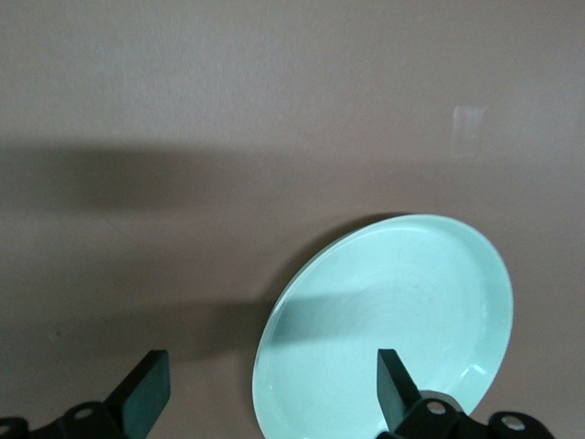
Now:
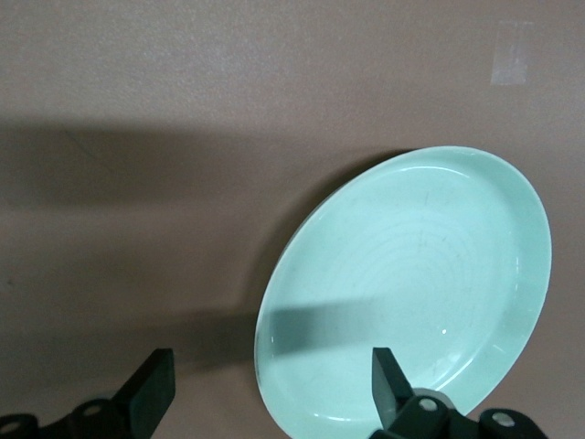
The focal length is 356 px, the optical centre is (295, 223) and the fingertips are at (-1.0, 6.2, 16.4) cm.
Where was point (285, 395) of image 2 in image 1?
[279, 421]
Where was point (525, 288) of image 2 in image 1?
[492, 326]
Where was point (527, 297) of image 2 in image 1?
[495, 333]
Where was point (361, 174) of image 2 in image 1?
[342, 236]
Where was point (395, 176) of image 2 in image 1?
[372, 236]
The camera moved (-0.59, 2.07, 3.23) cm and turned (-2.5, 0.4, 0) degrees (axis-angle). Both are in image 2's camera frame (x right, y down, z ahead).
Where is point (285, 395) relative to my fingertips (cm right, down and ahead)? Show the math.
Same point in image 1: (279, 421)
Lens distortion: small
Without the rotation = (279, 421) rotated by (2.5, -0.4, 0) degrees = (277, 401)
Disparity in x = 277 − 285 = -8 px, too small to triangulate
Estimated depth ≈ 18.5 cm
Right of the camera = (x − centre x) × depth ÷ focal length = (285 − 295) × 18.5 ÷ 356 = -0.5 cm
Down from the camera = (y − centre y) × depth ÷ focal length = (395 − 223) × 18.5 ÷ 356 = 8.9 cm
Offset = (right, down, depth) − fingertips = (-0.5, 8.9, 18.5) − (-1.0, 6.2, 16.4) = (0.5, 2.7, 2.1) cm
Between the fingers? no
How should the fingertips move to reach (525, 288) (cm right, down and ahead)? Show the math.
Same point in image 1: (492, 326)
Lens distortion: small
Without the rotation = (492, 326) rotated by (2.5, -0.4, 0) degrees = (487, 309)
Disparity in x = 487 − 525 = -38 px
Pixels from centre = 487 − 295 = 192 px
Depth = (focal length × move right − pixels from centre × move ahead) ÷ disparity = (356 × (-0.59) − 192 × 3.23) ÷ (-38) = (-210.04 − 620.16) ÷ (-38) = -830.2 ÷ (-38) = 21.8 cm
Right of the camera ≈ 14.3 cm
Down from the camera ≈ 4.0 cm
Offset = (right, down, depth) − fingertips = (14.3, 4.0, 21.8) − (-1.0, 6.2, 16.4) = (15.3, -2.2, 5.4) cm
Between the fingers? no
